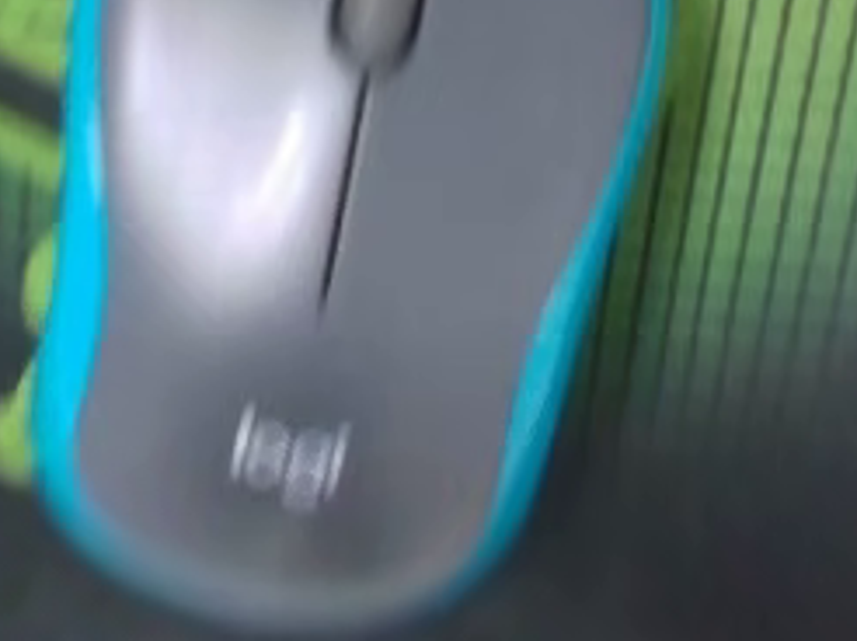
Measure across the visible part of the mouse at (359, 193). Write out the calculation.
Real size ≈ 5.5 cm
Endpoints: (63, 151), (615, 230)
Apparent size = √((615 - 63)² + (230 - 151)²) = 558 px
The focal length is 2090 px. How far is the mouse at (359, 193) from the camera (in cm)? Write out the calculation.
Depth = focal length · real size / apparent size = 2090 · 5.5 / 558 = 20.6 cm
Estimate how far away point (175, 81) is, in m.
0.199
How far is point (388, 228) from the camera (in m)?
0.199
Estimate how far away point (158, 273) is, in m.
0.202
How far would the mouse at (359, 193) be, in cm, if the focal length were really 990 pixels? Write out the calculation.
Depth = focal length · real size / apparent size = 990 · 5.5 / 558 = 9.8 cm
